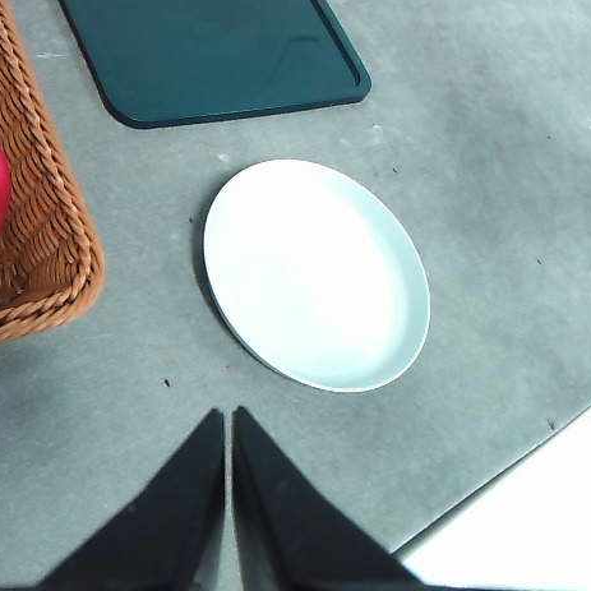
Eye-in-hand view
**The pale round plate seen at [314, 275] — how wide is it in reality?
(1) 7.0cm
(2) 11.5cm
(3) 4.3cm
(4) 18.9cm**
4

**Which is the closer of the two, the pale round plate seen at [314, 275] or the brown woven wicker basket seen at [52, 254]?
(1) the pale round plate
(2) the brown woven wicker basket**
2

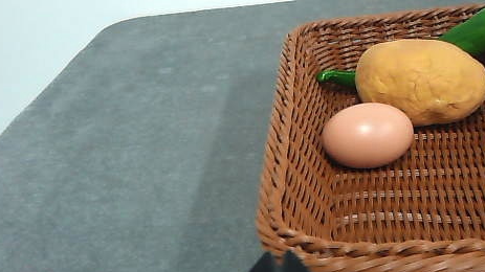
**The pale egg seen at [366, 135] — how wide is it in reality?
(1) 6.0cm
(2) 2.4cm
(3) 3.8cm
(4) 1.5cm**
1

**Which is the closer of the two, the pale egg seen at [366, 135] or the basket seen at [428, 266]?
(1) the pale egg
(2) the basket**
2

